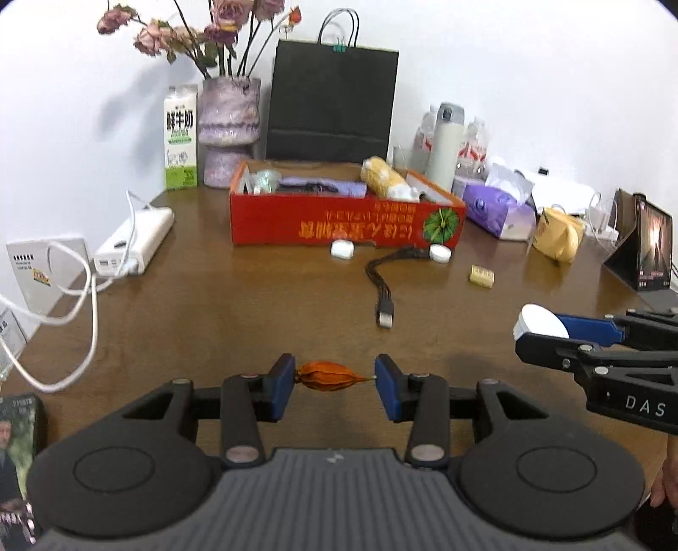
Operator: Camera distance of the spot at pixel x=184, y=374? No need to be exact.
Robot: 21 cm.
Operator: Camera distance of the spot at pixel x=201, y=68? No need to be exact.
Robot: 46 cm.
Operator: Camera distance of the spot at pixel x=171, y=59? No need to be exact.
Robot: 41 cm.
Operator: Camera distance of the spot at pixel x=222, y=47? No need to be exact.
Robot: 43 cm.
